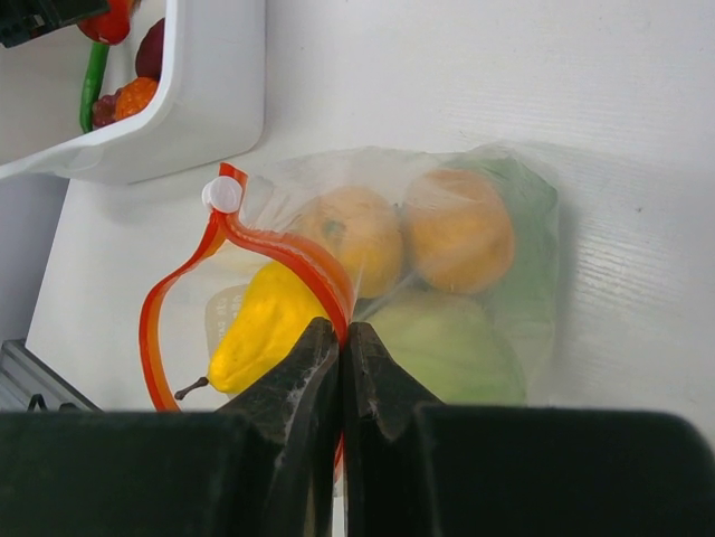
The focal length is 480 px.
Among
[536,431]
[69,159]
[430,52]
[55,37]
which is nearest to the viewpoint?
[536,431]

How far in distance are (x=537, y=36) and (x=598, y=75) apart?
0.058 meters

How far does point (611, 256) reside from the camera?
333 millimetres

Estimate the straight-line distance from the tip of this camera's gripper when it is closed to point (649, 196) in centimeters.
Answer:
27.6

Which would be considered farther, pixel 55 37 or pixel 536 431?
pixel 55 37

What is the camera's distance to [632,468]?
0.031 m

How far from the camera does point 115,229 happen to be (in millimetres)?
615

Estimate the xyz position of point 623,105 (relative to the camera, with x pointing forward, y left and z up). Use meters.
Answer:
(0.338, -0.187, 0.114)

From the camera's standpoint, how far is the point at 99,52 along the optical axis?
0.595 meters

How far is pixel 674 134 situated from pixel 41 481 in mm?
386

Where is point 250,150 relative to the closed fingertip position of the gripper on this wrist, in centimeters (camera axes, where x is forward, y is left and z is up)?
(36.0, 10.8, 14.3)

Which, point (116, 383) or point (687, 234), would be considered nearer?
point (687, 234)

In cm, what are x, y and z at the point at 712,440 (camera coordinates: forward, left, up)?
(3.3, -2.4, -1.2)

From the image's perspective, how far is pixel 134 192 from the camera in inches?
23.71

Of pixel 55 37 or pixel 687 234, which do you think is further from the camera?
pixel 55 37

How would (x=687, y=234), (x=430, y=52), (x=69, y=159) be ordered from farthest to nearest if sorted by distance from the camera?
1. (x=69, y=159)
2. (x=430, y=52)
3. (x=687, y=234)

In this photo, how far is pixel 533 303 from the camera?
0.343 m

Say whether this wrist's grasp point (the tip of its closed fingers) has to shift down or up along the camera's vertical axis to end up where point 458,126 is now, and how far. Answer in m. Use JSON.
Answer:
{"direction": "up", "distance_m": 0.134}

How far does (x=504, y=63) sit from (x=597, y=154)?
106 millimetres

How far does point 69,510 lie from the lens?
0.029m

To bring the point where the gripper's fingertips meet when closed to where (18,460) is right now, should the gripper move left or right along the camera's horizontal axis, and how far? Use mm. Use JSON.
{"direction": "left", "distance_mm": 17}

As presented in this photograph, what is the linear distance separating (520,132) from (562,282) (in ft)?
0.392

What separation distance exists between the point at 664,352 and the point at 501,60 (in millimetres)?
247

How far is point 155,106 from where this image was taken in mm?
366

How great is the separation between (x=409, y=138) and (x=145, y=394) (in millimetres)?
406

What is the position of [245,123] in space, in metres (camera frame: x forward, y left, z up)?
(0.468, 0.110, 0.142)

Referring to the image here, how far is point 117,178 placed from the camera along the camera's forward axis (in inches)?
21.72
